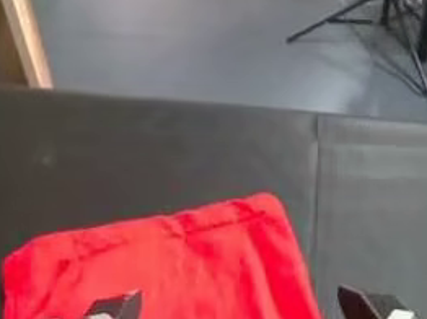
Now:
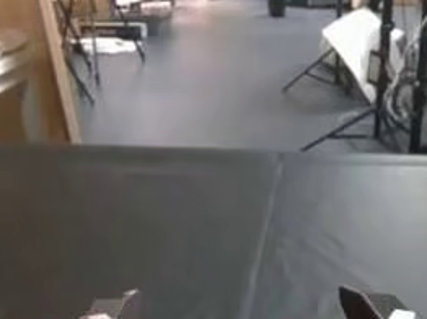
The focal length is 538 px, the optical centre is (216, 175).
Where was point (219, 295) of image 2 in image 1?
out of view
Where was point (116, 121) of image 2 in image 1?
out of view
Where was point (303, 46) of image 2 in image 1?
out of view
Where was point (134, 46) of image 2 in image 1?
out of view
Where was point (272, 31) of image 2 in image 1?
out of view
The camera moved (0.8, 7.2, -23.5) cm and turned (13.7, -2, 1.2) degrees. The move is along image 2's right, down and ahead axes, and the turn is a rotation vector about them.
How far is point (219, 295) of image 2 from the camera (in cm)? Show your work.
In image 1: out of view, so can't triangulate
Depth by eye: about 38.1 cm
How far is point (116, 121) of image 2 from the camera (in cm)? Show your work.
In image 1: out of view, so can't triangulate
Depth by eye: about 315.5 cm
